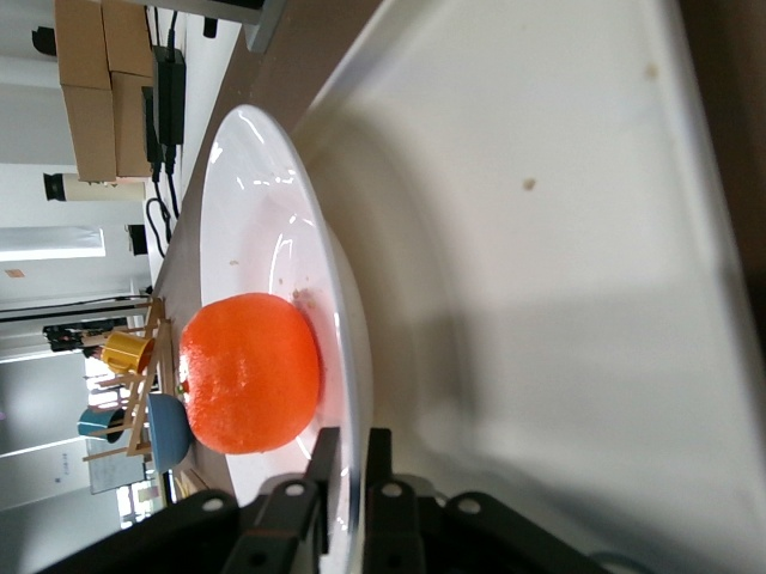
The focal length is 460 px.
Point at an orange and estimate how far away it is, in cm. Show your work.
Location: (248, 349)
Opposite edges: (241, 295), (261, 451)
Span in pixels = sqrt((261 - 241)^2 + (451 - 295)^2) = 157 px
Real span ≈ 7.0 cm
Depth = focal length * real span / span in pixels = 460 * 7.0 / 157 = 20.5 cm
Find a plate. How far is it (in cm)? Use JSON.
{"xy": [267, 242], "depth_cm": 24.9}
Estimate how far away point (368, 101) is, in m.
0.17
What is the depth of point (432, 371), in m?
0.15
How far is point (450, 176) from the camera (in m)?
0.14
